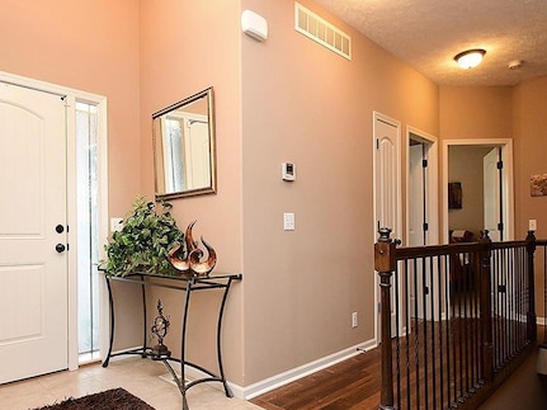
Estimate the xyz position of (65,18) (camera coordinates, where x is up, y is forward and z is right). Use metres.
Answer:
(1.49, 3.17, -1.67)

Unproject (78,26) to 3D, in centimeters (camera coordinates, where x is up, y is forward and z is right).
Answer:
(146, 324, -160)

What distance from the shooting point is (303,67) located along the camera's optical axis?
10.8 ft

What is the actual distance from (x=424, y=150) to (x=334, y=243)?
95.2 inches

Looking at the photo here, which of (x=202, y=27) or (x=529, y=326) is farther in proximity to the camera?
(x=529, y=326)

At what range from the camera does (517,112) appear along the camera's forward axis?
5.33 m

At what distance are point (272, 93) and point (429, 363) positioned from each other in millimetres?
2553

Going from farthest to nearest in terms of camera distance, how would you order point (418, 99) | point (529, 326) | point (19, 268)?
point (418, 99) > point (529, 326) > point (19, 268)

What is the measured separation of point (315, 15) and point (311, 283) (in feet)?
7.23

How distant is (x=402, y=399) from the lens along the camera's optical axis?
2.75 meters

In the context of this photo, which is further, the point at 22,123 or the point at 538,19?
the point at 538,19

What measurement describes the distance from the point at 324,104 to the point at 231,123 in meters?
1.04

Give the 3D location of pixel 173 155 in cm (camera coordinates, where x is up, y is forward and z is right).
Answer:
(40, 327, -82)

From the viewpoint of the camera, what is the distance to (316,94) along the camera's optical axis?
342 centimetres

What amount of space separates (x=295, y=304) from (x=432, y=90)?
3.60 m

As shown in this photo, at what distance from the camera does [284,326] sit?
2979 mm

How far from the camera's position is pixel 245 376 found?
2663 millimetres

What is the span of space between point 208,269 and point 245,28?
1636 millimetres

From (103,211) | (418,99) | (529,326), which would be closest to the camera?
(103,211)

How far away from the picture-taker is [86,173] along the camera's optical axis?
132 inches

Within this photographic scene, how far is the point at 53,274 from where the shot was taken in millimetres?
3036

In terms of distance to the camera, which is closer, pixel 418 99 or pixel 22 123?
pixel 22 123

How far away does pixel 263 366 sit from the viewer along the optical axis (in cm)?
279
